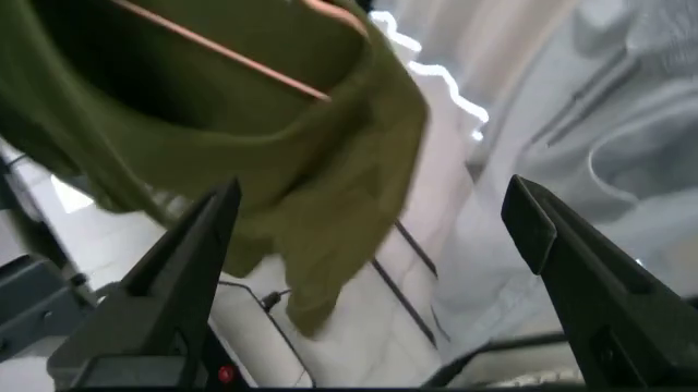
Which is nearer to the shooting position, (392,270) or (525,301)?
(525,301)

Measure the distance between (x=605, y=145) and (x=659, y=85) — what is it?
64 millimetres

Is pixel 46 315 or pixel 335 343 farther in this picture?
pixel 335 343

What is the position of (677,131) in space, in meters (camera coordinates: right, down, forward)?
(0.267, -0.052, 0.280)

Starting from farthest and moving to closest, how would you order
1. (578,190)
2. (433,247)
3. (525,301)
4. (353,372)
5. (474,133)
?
(474,133)
(433,247)
(353,372)
(525,301)
(578,190)

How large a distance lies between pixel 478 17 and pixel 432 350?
1.150 meters

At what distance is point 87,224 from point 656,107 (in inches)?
48.41

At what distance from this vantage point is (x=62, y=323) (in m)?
0.293

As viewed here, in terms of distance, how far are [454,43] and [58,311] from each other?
1496 millimetres

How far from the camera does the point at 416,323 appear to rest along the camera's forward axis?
103.3 centimetres

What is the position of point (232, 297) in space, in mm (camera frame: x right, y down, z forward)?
(-243, 218, 744)

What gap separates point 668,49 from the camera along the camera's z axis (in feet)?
1.027

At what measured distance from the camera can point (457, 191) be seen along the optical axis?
1278 millimetres

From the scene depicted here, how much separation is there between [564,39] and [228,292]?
29.64 inches

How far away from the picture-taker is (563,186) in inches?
16.91

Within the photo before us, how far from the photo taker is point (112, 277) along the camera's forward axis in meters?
0.942

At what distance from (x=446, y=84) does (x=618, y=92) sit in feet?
4.022

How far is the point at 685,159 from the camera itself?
0.917ft

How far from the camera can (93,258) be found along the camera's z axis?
953 mm

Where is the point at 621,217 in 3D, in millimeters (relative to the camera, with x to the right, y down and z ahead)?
(253, 21, 322)

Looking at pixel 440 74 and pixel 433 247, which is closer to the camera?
pixel 433 247

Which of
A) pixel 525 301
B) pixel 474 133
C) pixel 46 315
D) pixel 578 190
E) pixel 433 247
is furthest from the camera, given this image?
pixel 474 133

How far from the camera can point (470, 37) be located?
134.0 centimetres
